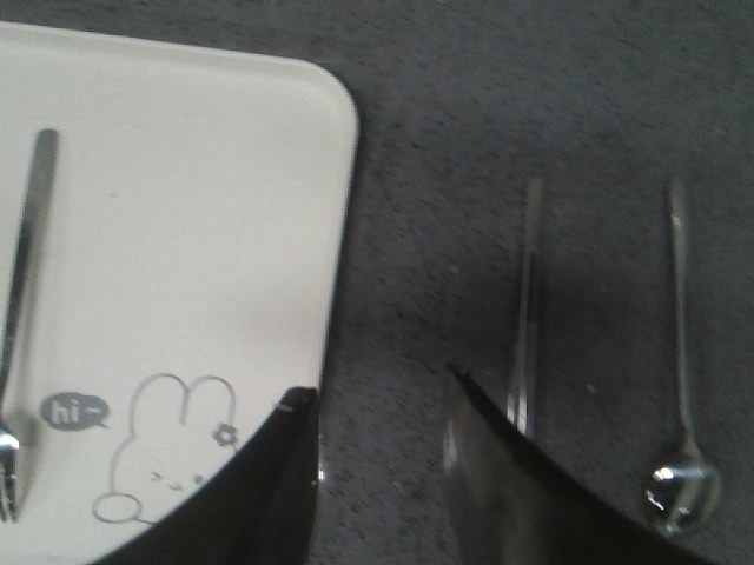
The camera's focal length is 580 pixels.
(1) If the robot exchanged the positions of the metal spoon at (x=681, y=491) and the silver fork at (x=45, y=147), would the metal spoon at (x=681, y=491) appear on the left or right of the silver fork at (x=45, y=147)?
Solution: left
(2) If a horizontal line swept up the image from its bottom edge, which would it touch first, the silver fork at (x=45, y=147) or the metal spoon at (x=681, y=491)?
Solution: the metal spoon
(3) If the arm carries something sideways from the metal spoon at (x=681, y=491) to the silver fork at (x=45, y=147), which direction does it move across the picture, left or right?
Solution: left
